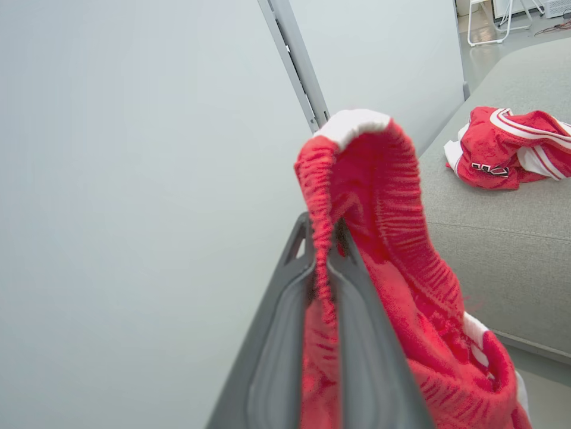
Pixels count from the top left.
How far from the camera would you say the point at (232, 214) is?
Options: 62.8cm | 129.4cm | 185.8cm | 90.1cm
62.8cm
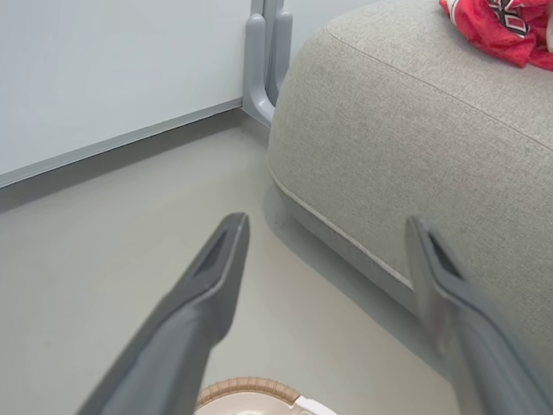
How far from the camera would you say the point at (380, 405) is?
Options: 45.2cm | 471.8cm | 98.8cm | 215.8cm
45.2cm
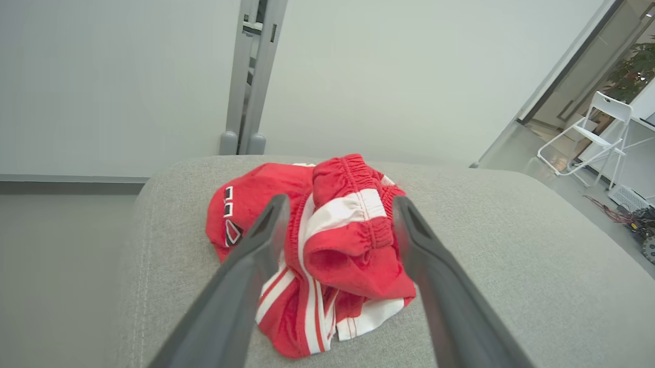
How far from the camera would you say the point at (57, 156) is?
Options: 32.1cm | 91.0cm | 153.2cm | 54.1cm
54.1cm
